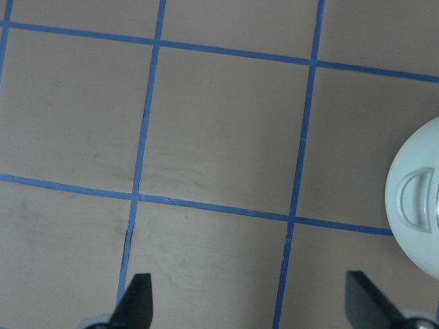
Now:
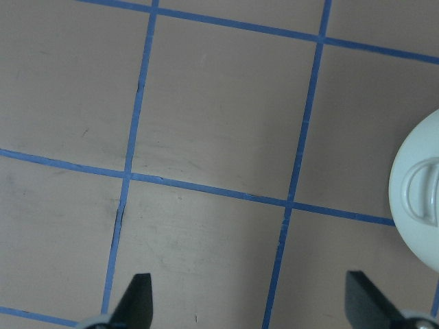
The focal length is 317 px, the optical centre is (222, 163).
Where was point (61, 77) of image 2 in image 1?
[71, 107]
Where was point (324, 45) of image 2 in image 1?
[317, 68]
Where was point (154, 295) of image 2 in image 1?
[164, 313]
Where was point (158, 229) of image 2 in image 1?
[166, 247]
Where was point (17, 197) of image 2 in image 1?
[30, 222]
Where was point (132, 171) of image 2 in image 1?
[140, 192]
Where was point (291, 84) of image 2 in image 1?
[287, 105]
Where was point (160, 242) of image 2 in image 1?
[169, 260]
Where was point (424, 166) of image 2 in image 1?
[416, 176]
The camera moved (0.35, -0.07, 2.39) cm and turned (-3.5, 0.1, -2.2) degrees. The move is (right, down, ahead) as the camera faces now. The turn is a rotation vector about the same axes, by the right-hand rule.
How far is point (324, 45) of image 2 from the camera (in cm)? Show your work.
In image 1: (317, 68)
Lens distortion: small
Corrected for the turn = (317, 68) rotated by (3.5, -0.1, 2.2) degrees = (322, 50)
Shift in y = 50 − 45 = 5 px, too small to triangulate
Depth by eye ≈ 44.6 cm
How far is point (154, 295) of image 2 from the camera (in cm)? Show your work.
In image 1: (164, 313)
Lens distortion: small
Corrected for the turn = (164, 313) rotated by (3.5, -0.1, 2.2) degrees = (160, 288)
Shift in y = 288 − 295 = -7 px, too small to triangulate
Depth by eye ≈ 47.0 cm
